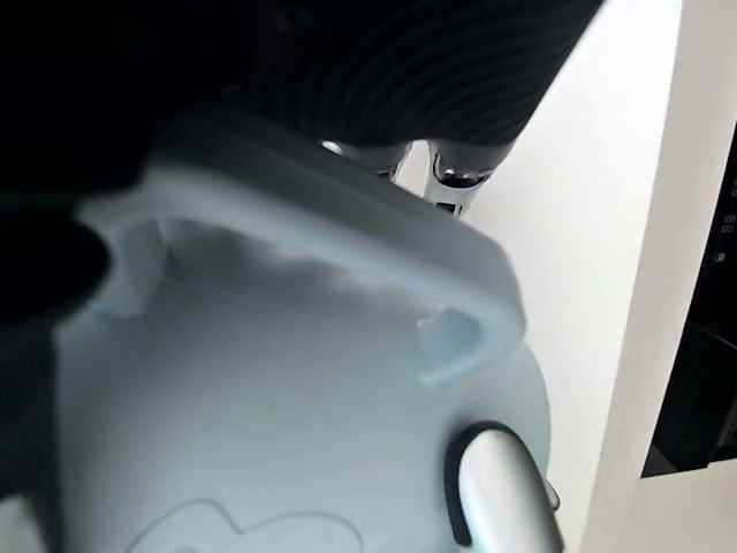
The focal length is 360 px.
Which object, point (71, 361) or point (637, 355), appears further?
point (637, 355)

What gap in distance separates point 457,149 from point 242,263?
56 millimetres

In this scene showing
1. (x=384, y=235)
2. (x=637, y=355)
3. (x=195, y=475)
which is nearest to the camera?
(x=384, y=235)

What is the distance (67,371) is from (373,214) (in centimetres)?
6.6

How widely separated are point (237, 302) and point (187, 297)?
0.034ft

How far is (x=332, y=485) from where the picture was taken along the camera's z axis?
9.8cm

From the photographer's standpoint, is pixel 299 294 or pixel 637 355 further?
pixel 637 355

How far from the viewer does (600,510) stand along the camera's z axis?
1.277ft

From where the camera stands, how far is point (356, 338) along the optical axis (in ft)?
0.296

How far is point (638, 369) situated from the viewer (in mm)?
289

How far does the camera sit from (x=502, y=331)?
0.089 meters

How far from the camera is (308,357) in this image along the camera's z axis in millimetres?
88

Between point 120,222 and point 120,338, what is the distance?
0.034 meters

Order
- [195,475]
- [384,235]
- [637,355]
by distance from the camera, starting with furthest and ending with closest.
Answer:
[637,355]
[195,475]
[384,235]

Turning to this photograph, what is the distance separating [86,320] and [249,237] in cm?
3.6

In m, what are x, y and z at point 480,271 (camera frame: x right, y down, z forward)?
(0.026, -0.005, 0.074)

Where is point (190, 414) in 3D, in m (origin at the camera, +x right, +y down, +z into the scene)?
(-0.037, 0.028, 0.084)

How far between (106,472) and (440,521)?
9.0 cm

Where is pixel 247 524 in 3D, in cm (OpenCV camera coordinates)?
(-2.7, 5.9, 9.3)

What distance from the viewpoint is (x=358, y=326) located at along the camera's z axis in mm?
89

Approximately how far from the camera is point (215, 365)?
0.273 ft

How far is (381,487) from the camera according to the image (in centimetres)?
10.3
